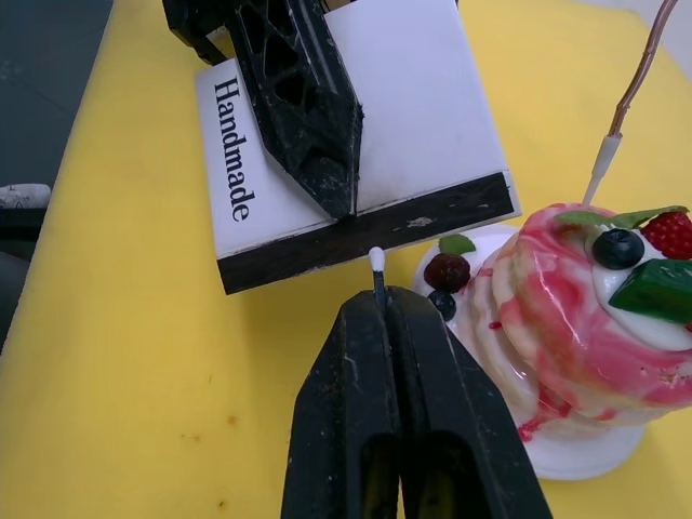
Q1. quick one: in the image, would the dark striking strip go down or up to get to the white round plate at (570, 460)?
A1. Down.

Q2. i need to know: does the white round plate at (570, 460) go farther from the camera or closer to the camera when it's moved to the dark striking strip?
A2. Closer.

